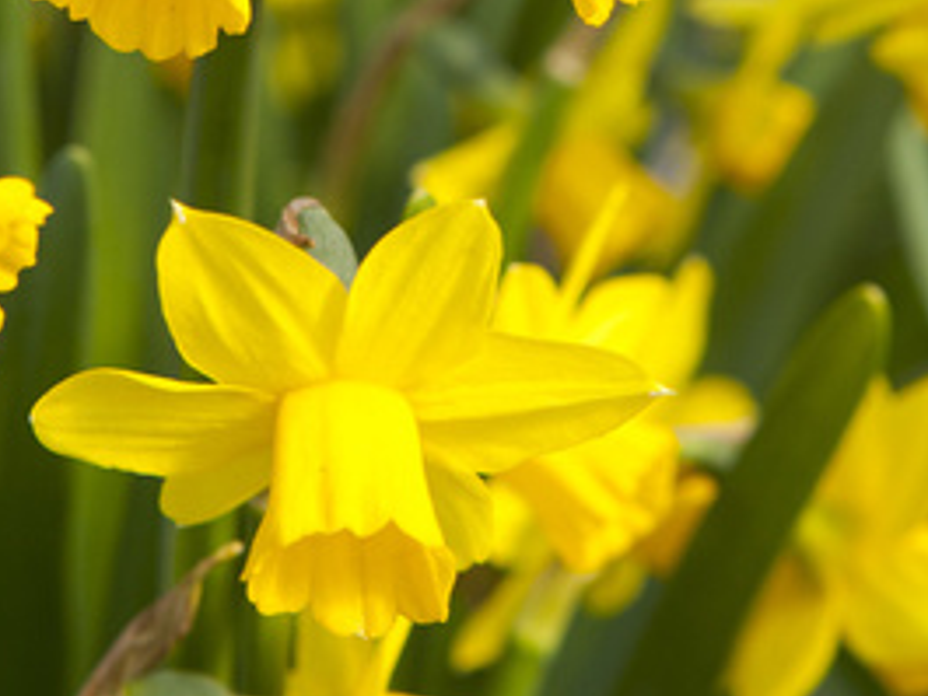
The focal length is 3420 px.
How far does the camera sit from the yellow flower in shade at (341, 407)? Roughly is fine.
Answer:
0.29 metres.
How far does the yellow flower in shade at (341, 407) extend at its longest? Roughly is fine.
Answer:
0.05 metres.
